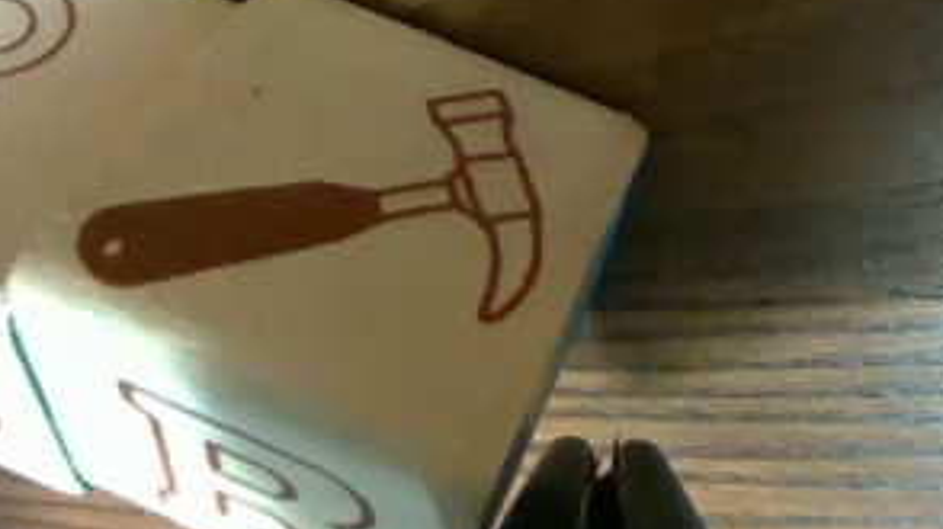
Exceeds 1 cm in width: the hammer block?
yes
How far away does the hammer block sit from the point where this was shot? Tell me briefly.
The camera is 6.7 cm from the hammer block.
